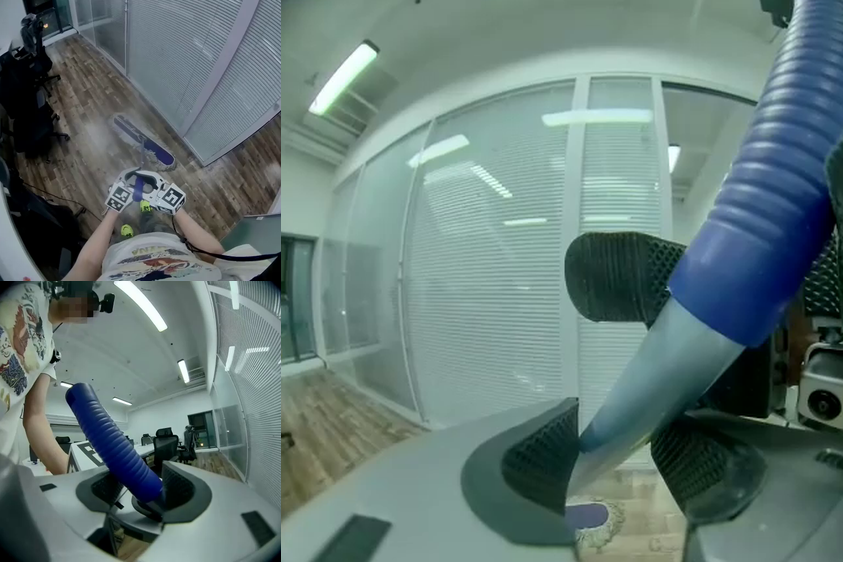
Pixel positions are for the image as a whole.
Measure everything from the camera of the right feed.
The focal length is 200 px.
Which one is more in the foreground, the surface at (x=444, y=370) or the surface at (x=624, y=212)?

The surface at (x=624, y=212).

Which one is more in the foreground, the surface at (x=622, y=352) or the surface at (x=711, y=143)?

The surface at (x=622, y=352).

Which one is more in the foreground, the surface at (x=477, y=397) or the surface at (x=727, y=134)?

The surface at (x=477, y=397).

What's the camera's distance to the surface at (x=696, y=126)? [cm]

215.7 cm.

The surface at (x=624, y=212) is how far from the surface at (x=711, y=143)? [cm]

320.3 cm.

